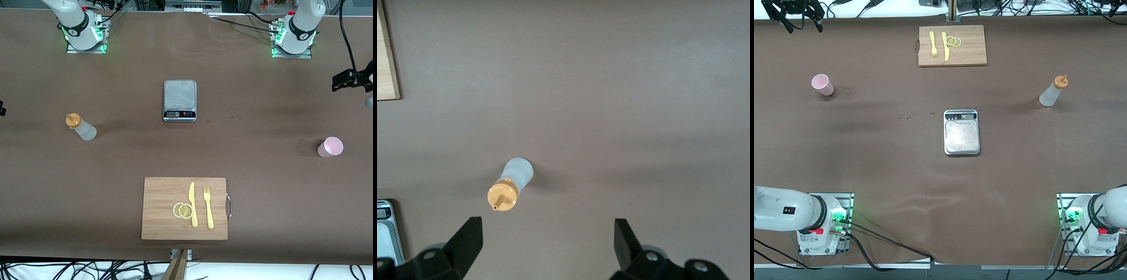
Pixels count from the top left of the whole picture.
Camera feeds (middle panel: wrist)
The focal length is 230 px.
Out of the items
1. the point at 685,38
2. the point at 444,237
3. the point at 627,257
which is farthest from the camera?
the point at 444,237

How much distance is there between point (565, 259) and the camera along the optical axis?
0.604 m

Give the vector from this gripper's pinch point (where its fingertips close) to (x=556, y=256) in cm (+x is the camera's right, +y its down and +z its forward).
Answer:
(-1.2, 25.0, 43.9)

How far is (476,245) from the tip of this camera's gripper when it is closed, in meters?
0.051

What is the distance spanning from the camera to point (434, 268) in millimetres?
96

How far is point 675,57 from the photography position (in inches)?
20.01

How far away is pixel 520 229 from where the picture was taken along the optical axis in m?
0.591

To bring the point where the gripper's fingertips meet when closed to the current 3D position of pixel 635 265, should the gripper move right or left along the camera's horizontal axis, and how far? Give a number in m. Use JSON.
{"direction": "right", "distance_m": 0.042}

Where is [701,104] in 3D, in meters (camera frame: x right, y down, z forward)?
(0.321, -0.087, 0.526)

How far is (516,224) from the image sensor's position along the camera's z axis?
0.588m

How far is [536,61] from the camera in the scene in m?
0.515

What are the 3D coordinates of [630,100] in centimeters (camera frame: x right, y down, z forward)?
(15.4, -9.6, 52.7)

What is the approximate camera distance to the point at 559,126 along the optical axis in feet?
1.775

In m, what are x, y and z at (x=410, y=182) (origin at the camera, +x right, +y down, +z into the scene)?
(-0.396, 0.107, 0.573)

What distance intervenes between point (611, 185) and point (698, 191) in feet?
0.728

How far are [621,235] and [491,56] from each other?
501 millimetres

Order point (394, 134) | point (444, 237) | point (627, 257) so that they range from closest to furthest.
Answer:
1. point (627, 257)
2. point (394, 134)
3. point (444, 237)

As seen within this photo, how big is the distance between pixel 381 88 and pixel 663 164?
0.691m

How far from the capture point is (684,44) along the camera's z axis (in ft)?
1.651

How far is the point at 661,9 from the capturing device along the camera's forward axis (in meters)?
0.491

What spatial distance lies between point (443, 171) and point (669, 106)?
576 mm

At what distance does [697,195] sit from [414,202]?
72.7 centimetres

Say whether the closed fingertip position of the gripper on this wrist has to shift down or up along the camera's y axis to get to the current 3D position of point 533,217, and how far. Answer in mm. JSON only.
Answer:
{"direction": "down", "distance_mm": 140}

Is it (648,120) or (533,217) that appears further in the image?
(533,217)

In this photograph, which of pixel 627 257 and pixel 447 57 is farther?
pixel 447 57

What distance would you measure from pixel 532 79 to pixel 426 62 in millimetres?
250

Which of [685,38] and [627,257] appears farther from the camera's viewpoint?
[685,38]
